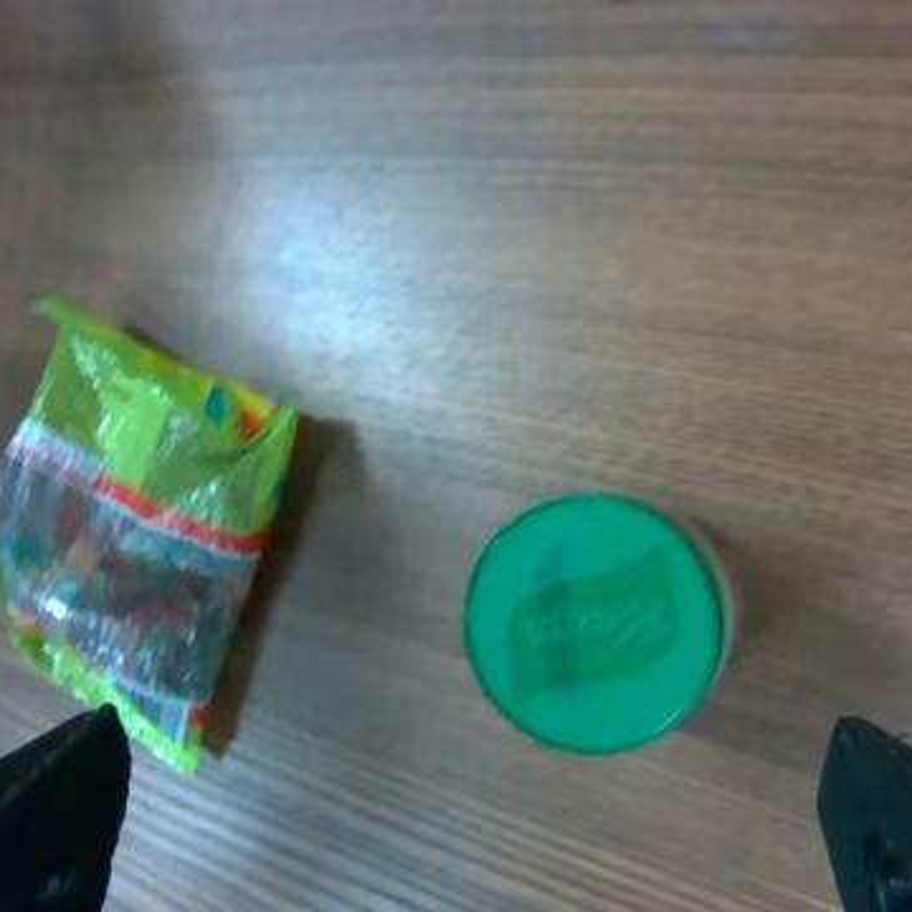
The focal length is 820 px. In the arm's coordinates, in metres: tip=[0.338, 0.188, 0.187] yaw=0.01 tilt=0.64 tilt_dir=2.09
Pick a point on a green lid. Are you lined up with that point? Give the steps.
Green lid: pixel (596, 632)
Going straight down, the gripper lands at: (634, 648)
Gap right in the image: about -0.009 m
Gap up in the image: about 0.004 m
Image right, in the arm's axes = (cos(yaw), sin(yaw)) = (cos(0.01), sin(0.01)) = (1.000, 0.010)
Image up, in the arm's axes = (-sin(yaw), cos(yaw)) = (-0.010, 1.000)
Move = gap right * image right + gap up * image up = -0.009 * (1.000, 0.010) + 0.004 * (-0.010, 1.000) = (-0.009, 0.004) m
New position = tip + move = (0.338, 0.188) + (-0.009, 0.004) = (0.329, 0.192) m
Length of the move = sqrt((-0.009)^2 + 0.004^2) = 0.010 m
Lined up (within 0.02 m)? 0.010 < 0.02, so yes
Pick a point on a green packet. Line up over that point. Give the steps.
Green packet: pixel (145, 457)
Going straight down, the gripper lands at: (634, 648)
Gap right in the image: about -0.211 m
Gap up in the image: about 0.062 m
Image right, in the arm's axes = (cos(yaw), sin(yaw)) = (cos(0.01), sin(0.01)) = (1.000, 0.010)
Image up, in the arm's axes = (-sin(yaw), cos(yaw)) = (-0.010, 1.000)
Move = gap right * image right + gap up * image up = -0.211 * (1.000, 0.010) + 0.062 * (-0.010, 1.000) = (-0.212, 0.060) m
New position = tip + move = (0.338, 0.188) + (-0.212, 0.060) = (0.126, 0.248) m
Length of the move = sqrt((-0.212)^2 + 0.060^2) = 0.220 m
Lined up before moving (within 0.02 m)? 0.220 >= 0.02, so no
